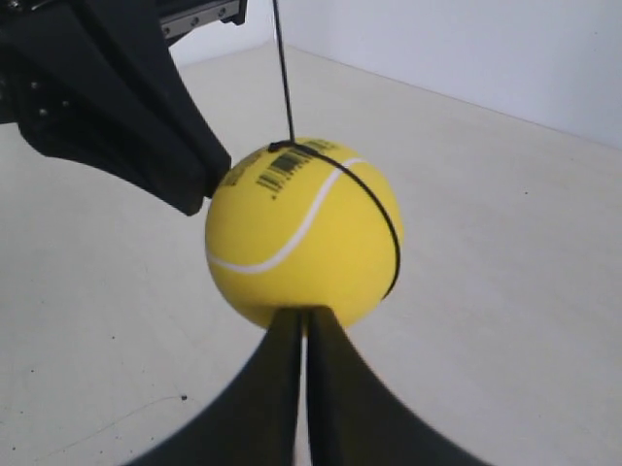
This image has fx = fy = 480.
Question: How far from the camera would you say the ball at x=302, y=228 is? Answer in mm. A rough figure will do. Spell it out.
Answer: one hundred nine millimetres

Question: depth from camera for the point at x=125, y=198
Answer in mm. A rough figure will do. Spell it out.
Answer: four hundred ninety-eight millimetres

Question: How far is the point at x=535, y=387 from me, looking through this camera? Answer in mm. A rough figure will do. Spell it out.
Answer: two hundred seventy-three millimetres

